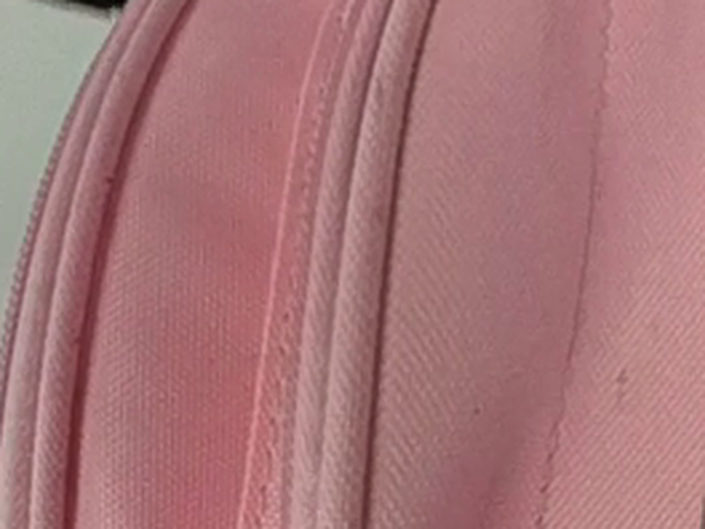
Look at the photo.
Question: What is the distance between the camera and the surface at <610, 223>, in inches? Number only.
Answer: 4

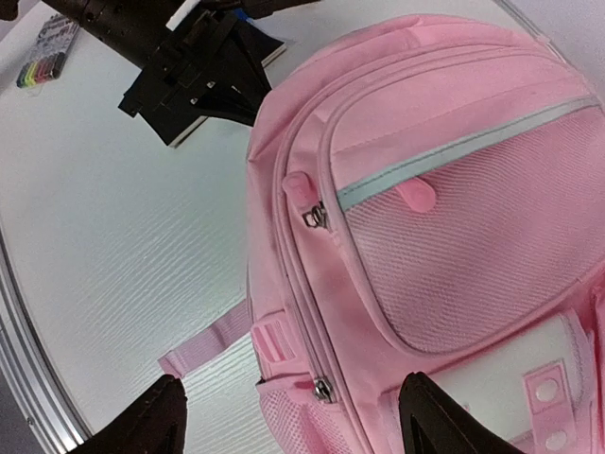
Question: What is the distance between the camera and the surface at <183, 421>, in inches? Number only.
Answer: 3

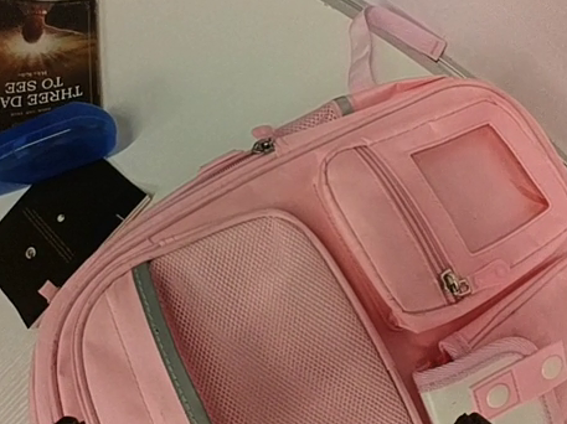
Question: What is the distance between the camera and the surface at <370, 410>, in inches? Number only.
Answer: 7

